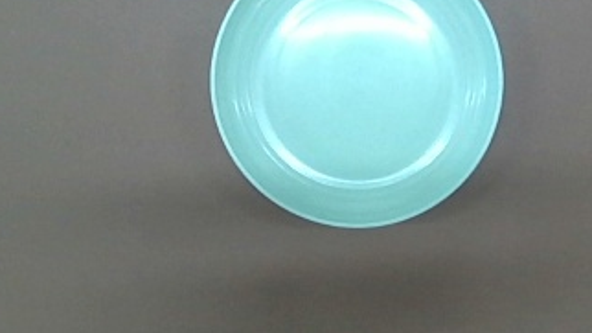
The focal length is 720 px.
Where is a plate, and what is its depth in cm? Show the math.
Pixel: (359, 68)
Endpoints: (212, 81), (502, 81)
Span in the image = 502 - 212 = 290 px
True span ≈ 19.8 cm
Depth = focal length * true span / span in the image = 720 * 19.8 / 290 = 49.2 cm
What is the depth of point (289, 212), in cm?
51.4
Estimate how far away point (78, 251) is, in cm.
51.3
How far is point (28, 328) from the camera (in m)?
0.517
